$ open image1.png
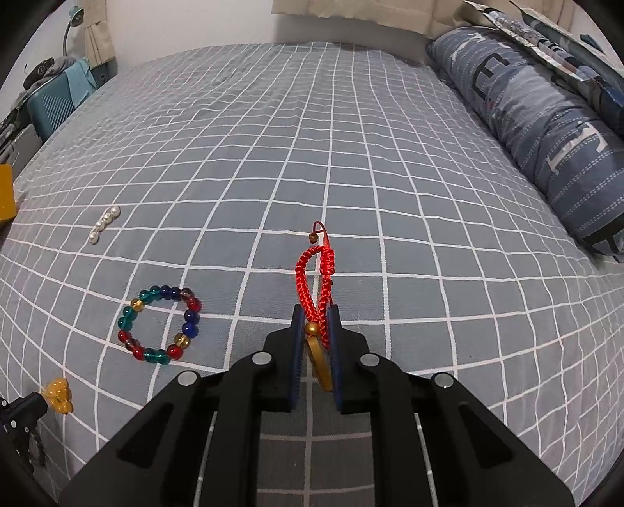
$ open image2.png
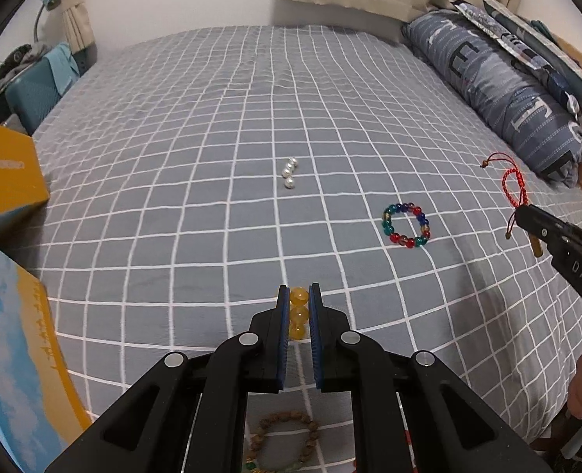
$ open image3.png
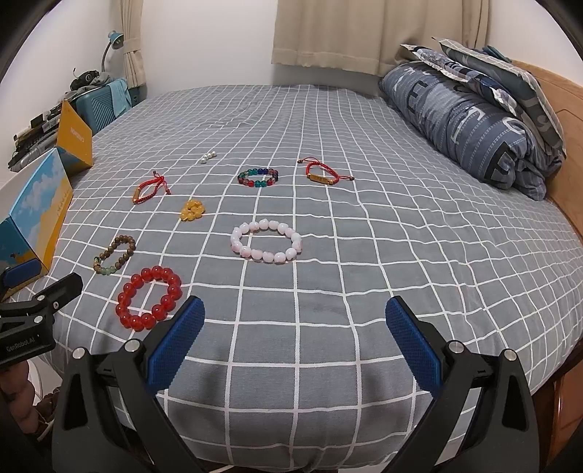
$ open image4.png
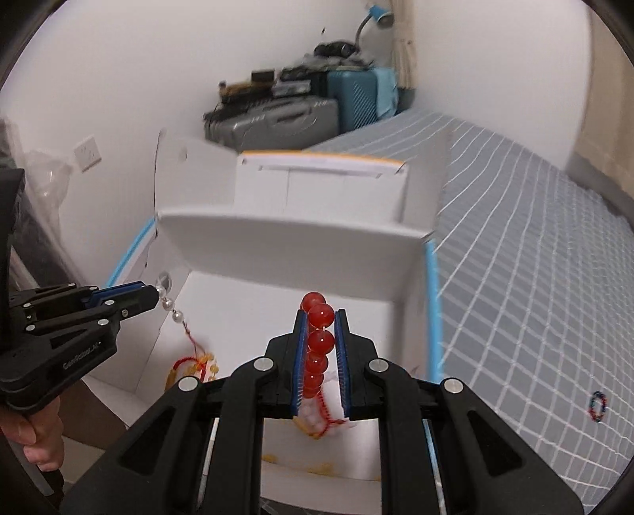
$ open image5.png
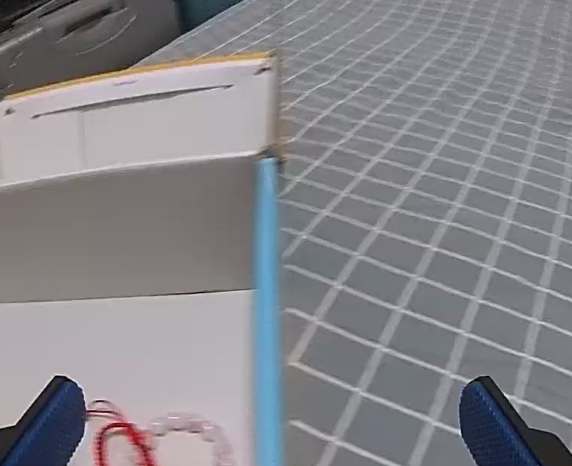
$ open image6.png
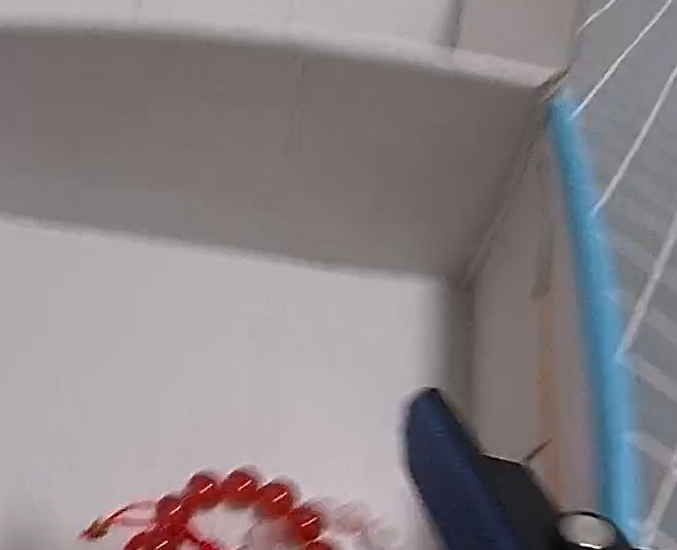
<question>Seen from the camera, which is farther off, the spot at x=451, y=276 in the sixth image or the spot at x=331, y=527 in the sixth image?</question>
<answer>When the spot at x=451, y=276 in the sixth image and the spot at x=331, y=527 in the sixth image are compared by camera distance, the farther is the spot at x=451, y=276 in the sixth image.</answer>
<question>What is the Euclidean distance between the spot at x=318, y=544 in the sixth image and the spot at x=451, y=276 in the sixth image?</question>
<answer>The spot at x=451, y=276 in the sixth image lies at a distance from the spot at x=318, y=544 in the sixth image of about 14 cm.</answer>
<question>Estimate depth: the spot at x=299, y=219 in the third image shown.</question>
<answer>The camera sees the spot at x=299, y=219 in the third image shown at a depth of 28 cm.</answer>
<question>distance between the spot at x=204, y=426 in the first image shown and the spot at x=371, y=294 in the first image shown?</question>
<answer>The segment joining the spot at x=204, y=426 in the first image shown and the spot at x=371, y=294 in the first image shown has a length of 13 cm.</answer>
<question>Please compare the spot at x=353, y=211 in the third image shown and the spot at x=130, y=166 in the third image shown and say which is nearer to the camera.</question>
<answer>Out of the spot at x=353, y=211 in the third image shown and the spot at x=130, y=166 in the third image shown, closest to the camera is the spot at x=353, y=211 in the third image shown.</answer>
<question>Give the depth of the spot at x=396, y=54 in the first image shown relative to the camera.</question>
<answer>Along the camera's viewing axis, the spot at x=396, y=54 in the first image shown is 65 cm out.</answer>
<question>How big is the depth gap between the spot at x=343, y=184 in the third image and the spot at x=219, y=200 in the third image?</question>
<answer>Depth-wise, the spot at x=343, y=184 in the third image exceeds the spot at x=219, y=200 in the third image by 6 cm.</answer>
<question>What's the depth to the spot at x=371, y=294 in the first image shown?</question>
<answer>The distance between the camera and the spot at x=371, y=294 in the first image shown comes out to 16 cm.</answer>
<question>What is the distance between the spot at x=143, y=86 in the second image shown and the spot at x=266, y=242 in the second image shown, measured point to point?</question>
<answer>The distance from the spot at x=143, y=86 in the second image shown to the spot at x=266, y=242 in the second image shown is 61 cm.</answer>
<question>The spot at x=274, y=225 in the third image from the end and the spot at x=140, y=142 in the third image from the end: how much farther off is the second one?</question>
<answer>From the viewpoint, the spot at x=140, y=142 in the third image from the end is farther than the spot at x=274, y=225 in the third image from the end by approximately 33 cm.</answer>
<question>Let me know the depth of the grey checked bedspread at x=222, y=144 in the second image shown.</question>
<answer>The image puts the grey checked bedspread at x=222, y=144 in the second image shown at a depth of 31 cm.</answer>
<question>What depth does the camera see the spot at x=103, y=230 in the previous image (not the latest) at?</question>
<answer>The spot at x=103, y=230 in the previous image (not the latest) appears at a camera distance of 30 cm.</answer>
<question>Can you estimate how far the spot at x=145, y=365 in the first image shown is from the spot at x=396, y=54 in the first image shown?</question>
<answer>The direct distance between the spot at x=396, y=54 in the first image shown and the spot at x=145, y=365 in the first image shown works out to 108 cm.</answer>
